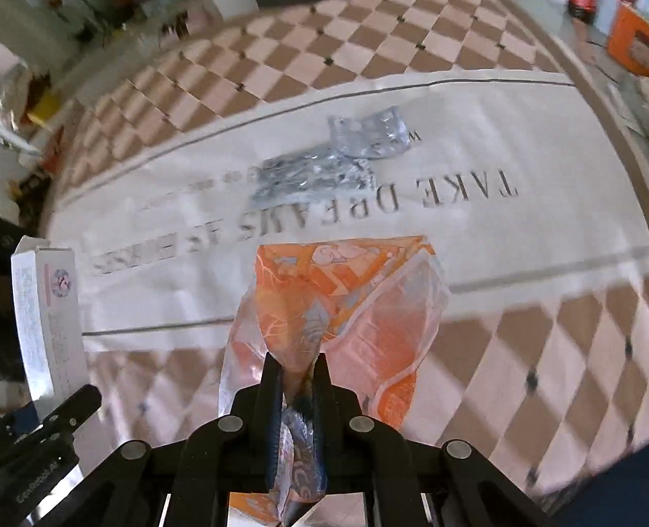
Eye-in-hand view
1. Distance between the table at (527, 343) and pixel (81, 64) please
[cm] Answer in a sentence.
That's roughly 484.5 cm.
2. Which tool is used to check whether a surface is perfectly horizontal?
A spirit level
3. Is pixel (81, 64) out past 160 cm from the camera? Write 1 for yes and 0 for no.
1
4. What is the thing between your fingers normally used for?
Wrapping or holding items
5. Judge whether the table at (527, 343) lies more than 44 cm away from the camera. Write 1 for yes and 0 for no.
0
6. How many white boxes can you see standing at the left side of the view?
There is one white box on the left.
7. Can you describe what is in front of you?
A black gripper holds an orange and clear plastic wrapper over a table with a brown and cream diamond-patterned cover, with crinkled silvery plastic lying on it and a white box at the left.
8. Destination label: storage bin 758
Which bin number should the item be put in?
Bin 758
